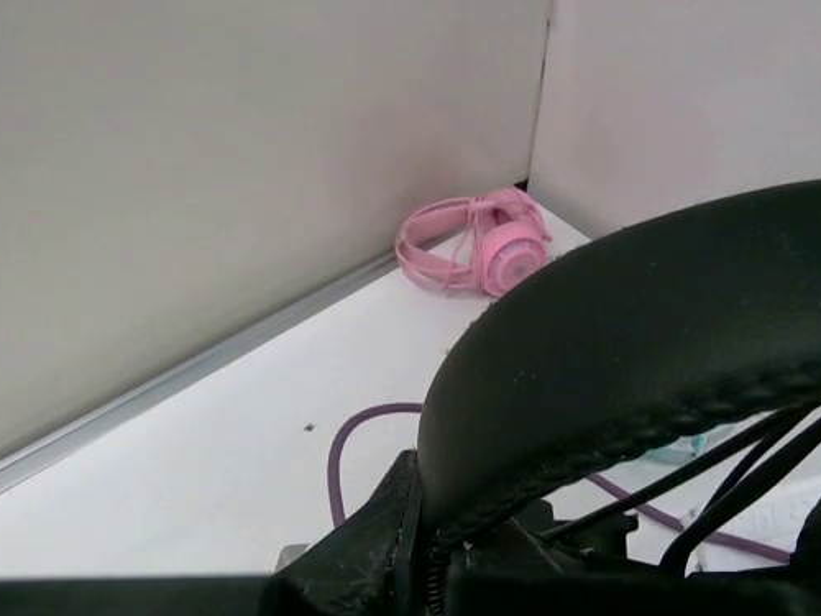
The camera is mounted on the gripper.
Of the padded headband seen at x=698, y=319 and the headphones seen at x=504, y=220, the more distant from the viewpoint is the headphones.
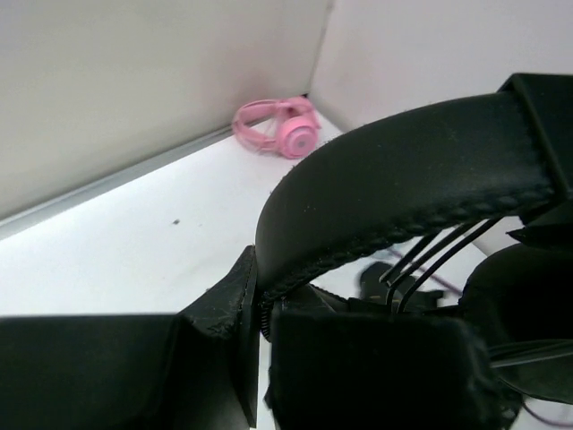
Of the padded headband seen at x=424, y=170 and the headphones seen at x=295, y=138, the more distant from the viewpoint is the headphones.
